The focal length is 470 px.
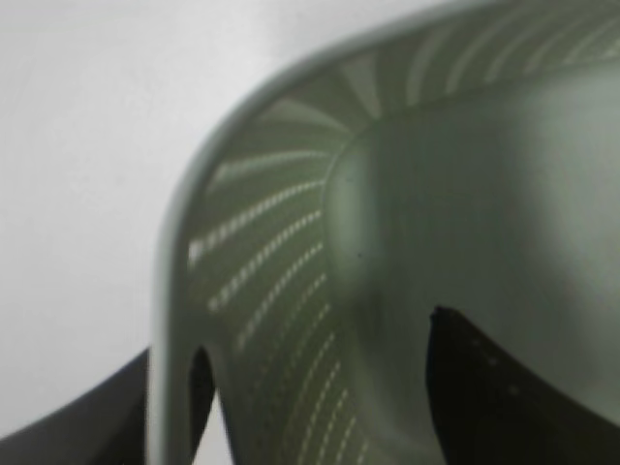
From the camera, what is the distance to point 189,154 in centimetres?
14.9

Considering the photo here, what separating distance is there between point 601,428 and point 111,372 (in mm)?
151

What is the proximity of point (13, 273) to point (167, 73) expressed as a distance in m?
0.087

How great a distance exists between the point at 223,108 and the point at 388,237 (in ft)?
0.216

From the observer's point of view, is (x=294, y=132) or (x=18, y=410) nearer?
(x=294, y=132)

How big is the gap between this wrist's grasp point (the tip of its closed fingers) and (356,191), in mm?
53

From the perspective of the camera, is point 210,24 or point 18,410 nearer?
point 210,24

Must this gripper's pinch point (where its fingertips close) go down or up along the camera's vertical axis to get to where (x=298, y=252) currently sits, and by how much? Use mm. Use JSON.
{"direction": "up", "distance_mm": 22}

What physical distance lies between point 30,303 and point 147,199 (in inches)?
2.25

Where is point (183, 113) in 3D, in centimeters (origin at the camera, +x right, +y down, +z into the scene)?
(-4.0, -3.2, 14.6)

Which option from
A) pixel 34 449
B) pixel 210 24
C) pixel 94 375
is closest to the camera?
pixel 34 449

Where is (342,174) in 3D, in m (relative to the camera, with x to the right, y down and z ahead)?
(0.009, -0.014, 0.151)

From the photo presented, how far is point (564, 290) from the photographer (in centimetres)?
14.6

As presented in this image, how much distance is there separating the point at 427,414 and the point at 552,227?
0.243ft

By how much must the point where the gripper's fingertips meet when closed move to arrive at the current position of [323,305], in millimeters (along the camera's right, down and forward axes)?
(1, -4, 35)

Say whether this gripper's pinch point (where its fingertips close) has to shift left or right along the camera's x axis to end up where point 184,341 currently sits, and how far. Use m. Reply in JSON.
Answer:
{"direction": "left", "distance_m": 0.028}

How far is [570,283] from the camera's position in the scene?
14.6 cm

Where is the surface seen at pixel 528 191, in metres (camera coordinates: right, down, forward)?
(0.064, -0.008, 0.143)

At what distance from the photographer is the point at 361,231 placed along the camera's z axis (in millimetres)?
154

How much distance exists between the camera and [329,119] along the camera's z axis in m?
0.144

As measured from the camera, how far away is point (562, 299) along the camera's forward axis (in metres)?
0.147

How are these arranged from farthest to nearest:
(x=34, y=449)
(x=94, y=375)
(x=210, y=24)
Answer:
(x=94, y=375) > (x=210, y=24) > (x=34, y=449)

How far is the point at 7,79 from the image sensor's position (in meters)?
0.148

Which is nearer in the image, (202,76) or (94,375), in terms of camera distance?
(202,76)

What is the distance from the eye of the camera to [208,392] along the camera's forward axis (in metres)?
0.113

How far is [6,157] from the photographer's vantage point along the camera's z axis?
0.153 metres

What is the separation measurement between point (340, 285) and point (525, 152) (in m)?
0.069
